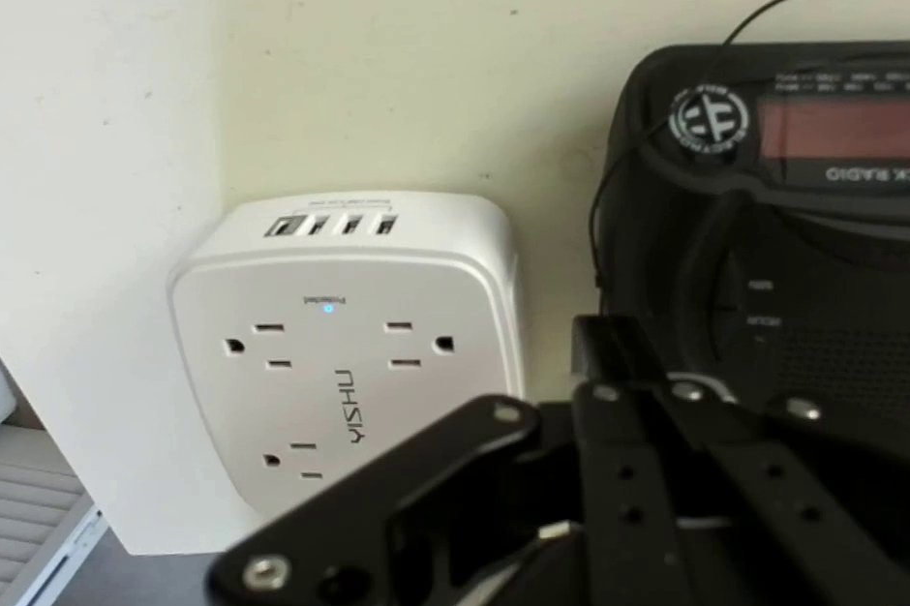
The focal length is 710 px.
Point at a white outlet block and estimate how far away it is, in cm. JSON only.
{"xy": [352, 329], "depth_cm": 19.9}
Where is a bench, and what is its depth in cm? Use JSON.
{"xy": [401, 68], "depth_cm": 20.1}
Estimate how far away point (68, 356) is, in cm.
27.3
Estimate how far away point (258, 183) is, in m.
0.226
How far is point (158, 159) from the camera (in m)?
0.225
